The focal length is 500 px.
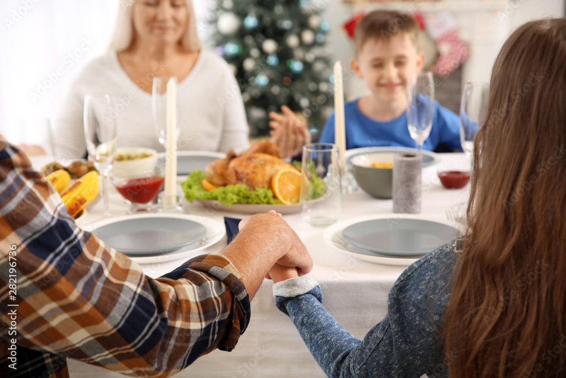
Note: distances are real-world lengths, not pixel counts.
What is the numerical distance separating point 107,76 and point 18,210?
2.09 m

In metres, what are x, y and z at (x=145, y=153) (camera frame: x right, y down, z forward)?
(-0.44, -0.11, 1.60)

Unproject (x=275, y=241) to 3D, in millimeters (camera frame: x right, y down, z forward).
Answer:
(-14, 94, 896)

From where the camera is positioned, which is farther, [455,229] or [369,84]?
[369,84]

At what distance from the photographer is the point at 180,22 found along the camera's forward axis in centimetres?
249

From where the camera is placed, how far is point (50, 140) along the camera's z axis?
1472 mm

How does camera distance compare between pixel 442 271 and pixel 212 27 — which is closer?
pixel 442 271

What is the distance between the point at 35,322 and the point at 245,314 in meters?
0.30

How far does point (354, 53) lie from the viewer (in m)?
5.30

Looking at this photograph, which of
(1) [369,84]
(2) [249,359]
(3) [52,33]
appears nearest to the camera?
(2) [249,359]

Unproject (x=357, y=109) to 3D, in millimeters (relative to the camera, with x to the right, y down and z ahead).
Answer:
(397, -420, 2646)

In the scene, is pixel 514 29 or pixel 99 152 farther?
pixel 99 152

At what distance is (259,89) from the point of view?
445cm

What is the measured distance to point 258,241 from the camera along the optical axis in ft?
2.88

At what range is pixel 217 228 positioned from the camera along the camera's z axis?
1.16 metres

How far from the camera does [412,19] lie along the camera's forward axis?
93.3 inches

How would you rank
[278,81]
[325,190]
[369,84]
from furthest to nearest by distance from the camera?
[278,81], [369,84], [325,190]

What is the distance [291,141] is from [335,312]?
0.91 meters

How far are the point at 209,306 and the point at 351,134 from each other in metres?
1.92

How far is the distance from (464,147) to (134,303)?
3.75 ft

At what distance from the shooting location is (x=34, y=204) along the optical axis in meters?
0.61

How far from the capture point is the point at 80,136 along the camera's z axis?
93.8 inches

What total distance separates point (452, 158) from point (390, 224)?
834 millimetres
